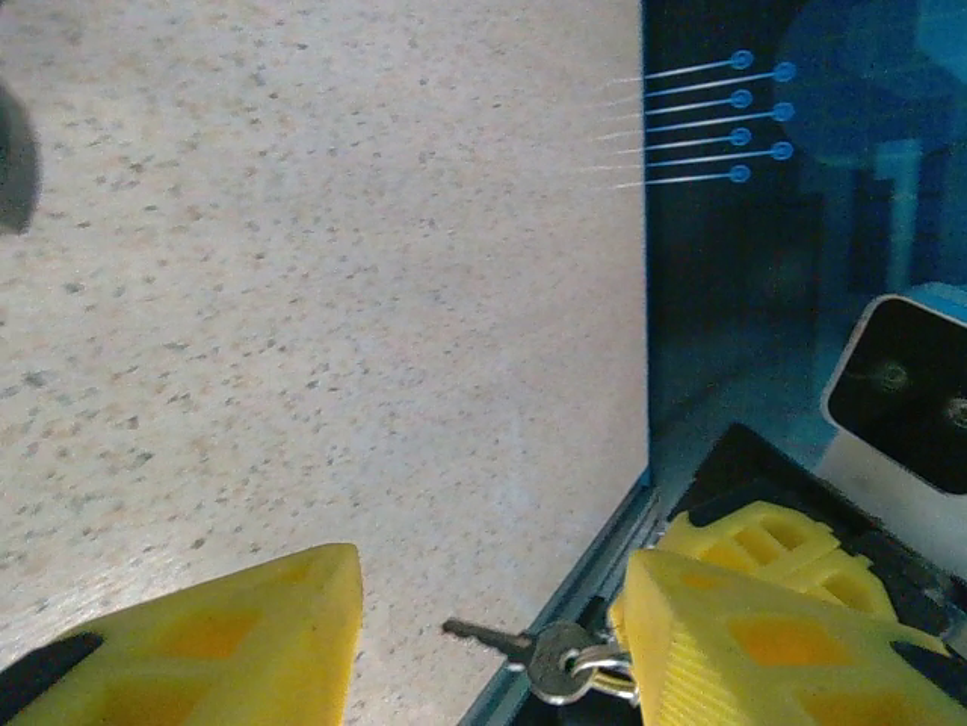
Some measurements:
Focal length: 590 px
The distance separating the thin key located at [515, 646] from the fingertips is 5.2 centimeters.
